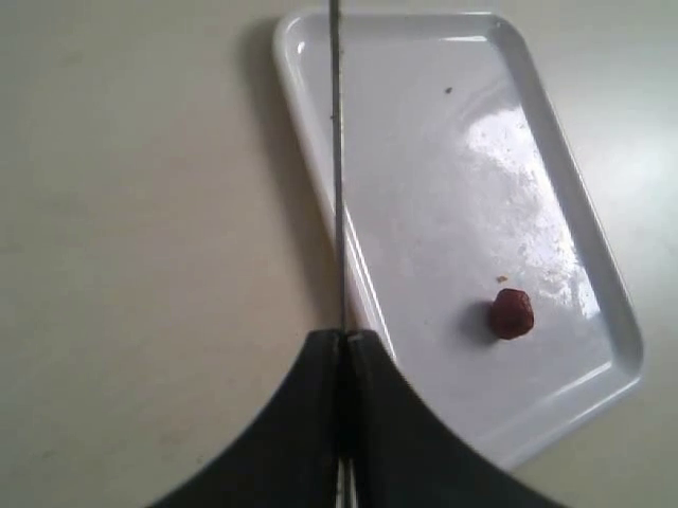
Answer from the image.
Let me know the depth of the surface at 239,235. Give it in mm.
Its depth is about 240 millimeters.
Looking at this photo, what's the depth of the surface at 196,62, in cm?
Looks like 25.4 centimeters.
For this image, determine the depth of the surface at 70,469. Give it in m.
About 0.188 meters.
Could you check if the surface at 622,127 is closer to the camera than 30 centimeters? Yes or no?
no
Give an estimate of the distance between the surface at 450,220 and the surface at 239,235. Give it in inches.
About 4.8 inches, straight-line.
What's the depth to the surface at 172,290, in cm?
22.0 centimeters from the camera.
